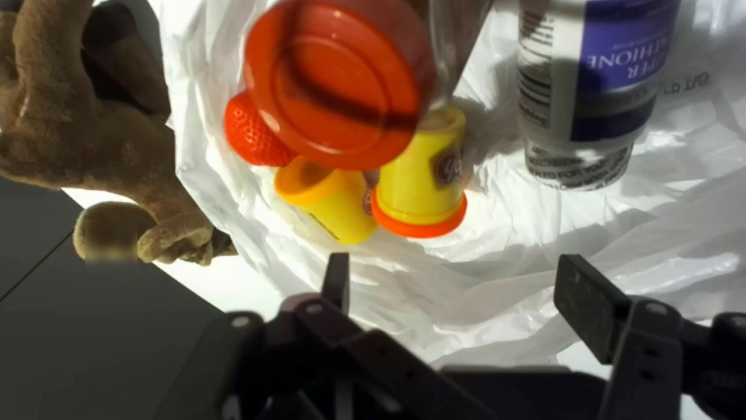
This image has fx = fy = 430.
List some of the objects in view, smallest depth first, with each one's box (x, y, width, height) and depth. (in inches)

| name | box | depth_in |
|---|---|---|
| jar with red lid | [244, 0, 248, 170] | 3.7 |
| white purple supplement bottle | [518, 0, 163, 191] | 5.2 |
| white plastic bag | [157, 0, 589, 363] | 7.2 |
| yellow play dough container | [372, 106, 95, 132] | 7.9 |
| red strawberry | [224, 91, 73, 76] | 8.6 |
| brown plush toy | [0, 0, 235, 265] | 8.7 |
| yellow play dough container | [275, 156, 103, 89] | 8.7 |

